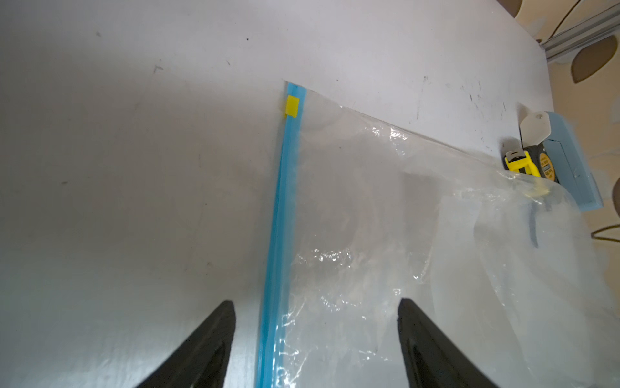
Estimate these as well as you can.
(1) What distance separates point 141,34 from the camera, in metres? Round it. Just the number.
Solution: 0.12
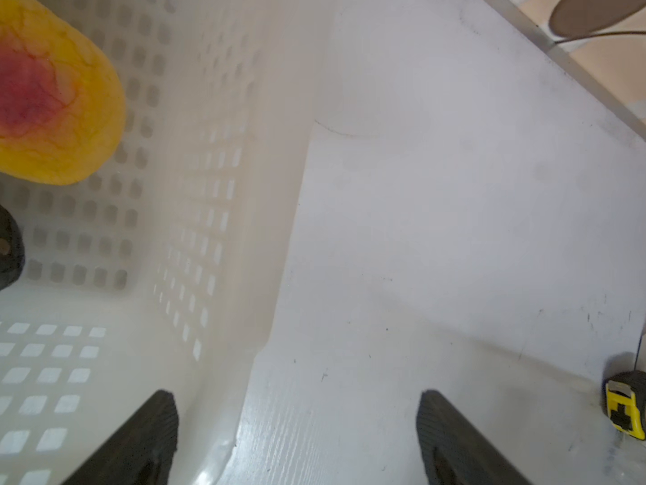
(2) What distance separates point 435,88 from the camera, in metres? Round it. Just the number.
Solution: 0.25
